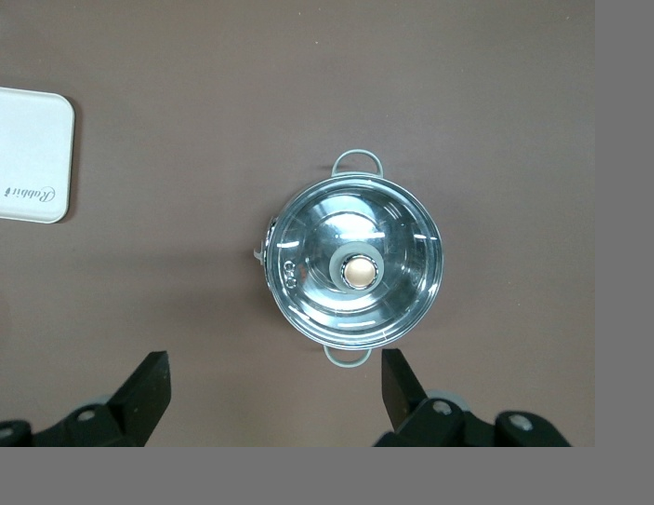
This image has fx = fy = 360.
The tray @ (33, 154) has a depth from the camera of 608 millimetres.
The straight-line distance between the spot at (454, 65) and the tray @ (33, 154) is 726 millimetres.
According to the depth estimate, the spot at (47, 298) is 630 millimetres from the camera.
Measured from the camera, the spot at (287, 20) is 594 millimetres away.
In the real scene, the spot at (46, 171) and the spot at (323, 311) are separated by 523 millimetres, point to point.
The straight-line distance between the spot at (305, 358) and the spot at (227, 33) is 567 millimetres.
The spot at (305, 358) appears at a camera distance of 626 millimetres.
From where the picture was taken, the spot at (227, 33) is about 598 millimetres away.
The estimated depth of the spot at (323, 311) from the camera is 555 millimetres.
